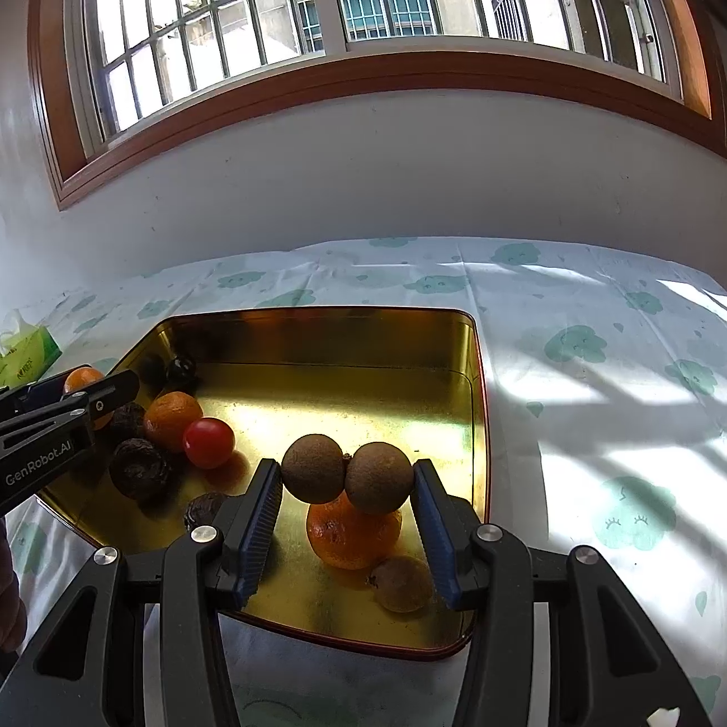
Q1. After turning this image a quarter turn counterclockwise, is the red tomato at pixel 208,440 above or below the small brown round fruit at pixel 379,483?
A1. below

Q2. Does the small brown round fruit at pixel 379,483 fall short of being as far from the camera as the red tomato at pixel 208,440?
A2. yes

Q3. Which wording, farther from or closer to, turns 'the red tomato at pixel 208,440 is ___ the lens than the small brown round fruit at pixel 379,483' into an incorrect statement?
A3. closer to

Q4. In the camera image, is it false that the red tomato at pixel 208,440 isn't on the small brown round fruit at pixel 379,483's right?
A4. no

